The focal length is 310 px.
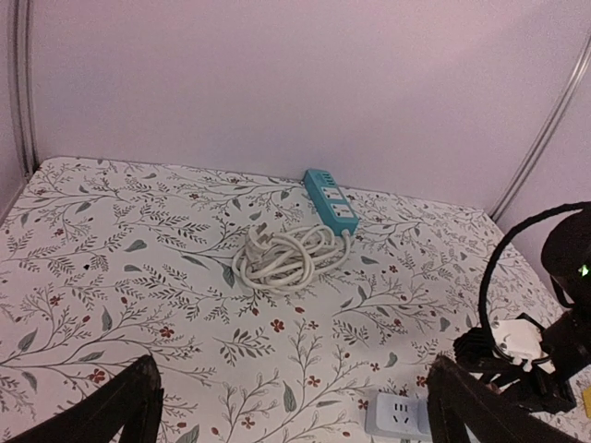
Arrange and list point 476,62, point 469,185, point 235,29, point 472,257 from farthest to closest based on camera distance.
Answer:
point 469,185
point 472,257
point 476,62
point 235,29

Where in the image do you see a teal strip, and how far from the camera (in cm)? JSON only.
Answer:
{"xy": [331, 197], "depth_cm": 55.7}

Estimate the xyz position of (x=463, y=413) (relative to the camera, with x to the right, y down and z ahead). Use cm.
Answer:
(4.8, 5.5, 6.8)

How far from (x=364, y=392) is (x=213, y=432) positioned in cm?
17.1

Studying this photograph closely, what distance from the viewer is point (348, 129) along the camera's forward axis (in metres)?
0.578

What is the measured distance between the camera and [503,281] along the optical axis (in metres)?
0.568

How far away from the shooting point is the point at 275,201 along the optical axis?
1.812 feet

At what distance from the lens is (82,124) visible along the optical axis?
448mm

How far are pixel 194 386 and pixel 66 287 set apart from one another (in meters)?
0.190

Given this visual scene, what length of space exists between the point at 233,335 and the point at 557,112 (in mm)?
957

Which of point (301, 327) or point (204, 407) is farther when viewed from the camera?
point (301, 327)

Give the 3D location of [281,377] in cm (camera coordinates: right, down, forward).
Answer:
(-1.2, 17.0, 30.4)

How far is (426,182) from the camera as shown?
71.2cm

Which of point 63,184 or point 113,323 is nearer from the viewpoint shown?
point 113,323

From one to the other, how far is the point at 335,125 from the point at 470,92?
317 millimetres

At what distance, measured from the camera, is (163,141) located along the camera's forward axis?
514 mm

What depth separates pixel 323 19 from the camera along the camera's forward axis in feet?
1.421

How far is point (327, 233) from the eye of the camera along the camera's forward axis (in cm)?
51.0
